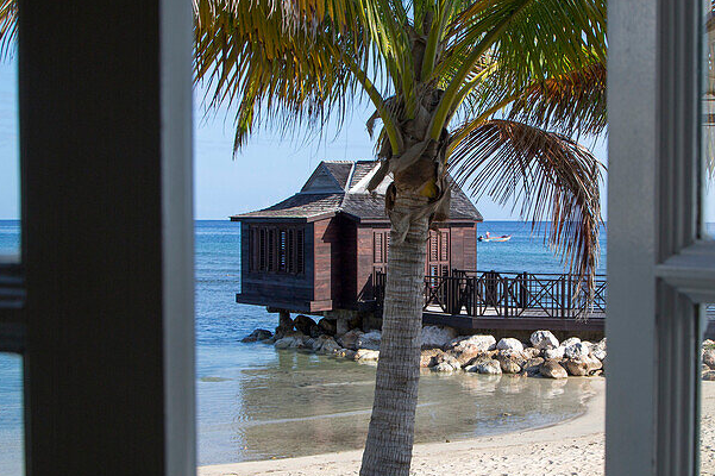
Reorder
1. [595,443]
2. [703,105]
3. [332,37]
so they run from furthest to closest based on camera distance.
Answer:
1. [595,443]
2. [332,37]
3. [703,105]

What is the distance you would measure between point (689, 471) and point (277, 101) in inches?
252

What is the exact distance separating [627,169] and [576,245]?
26.2 feet

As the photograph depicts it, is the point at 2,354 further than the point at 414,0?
No

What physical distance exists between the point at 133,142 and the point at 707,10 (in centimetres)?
47

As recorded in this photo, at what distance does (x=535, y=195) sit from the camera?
27.9ft

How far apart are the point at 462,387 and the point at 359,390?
2958 mm

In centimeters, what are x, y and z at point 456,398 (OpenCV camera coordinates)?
(252, 408, 2259)

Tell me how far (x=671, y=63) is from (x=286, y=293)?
30.6 meters

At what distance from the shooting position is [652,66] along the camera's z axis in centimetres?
74

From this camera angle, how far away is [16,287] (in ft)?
2.10

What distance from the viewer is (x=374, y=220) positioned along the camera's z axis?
29.6 meters

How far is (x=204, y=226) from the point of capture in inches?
3186

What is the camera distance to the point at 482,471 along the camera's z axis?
13591 mm

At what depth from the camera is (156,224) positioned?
0.62m

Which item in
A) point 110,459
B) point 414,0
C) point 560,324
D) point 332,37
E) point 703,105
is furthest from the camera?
point 560,324

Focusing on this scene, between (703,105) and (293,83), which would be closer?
(703,105)

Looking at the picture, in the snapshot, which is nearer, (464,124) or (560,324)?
(464,124)

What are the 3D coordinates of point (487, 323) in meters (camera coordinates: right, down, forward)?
(3.91, 2.56, 26.68)

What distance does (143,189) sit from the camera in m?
0.62

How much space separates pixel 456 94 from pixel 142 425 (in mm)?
6374

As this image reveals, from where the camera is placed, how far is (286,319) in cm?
3551

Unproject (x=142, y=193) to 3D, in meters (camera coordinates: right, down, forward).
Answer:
(-0.14, -0.03, 0.62)
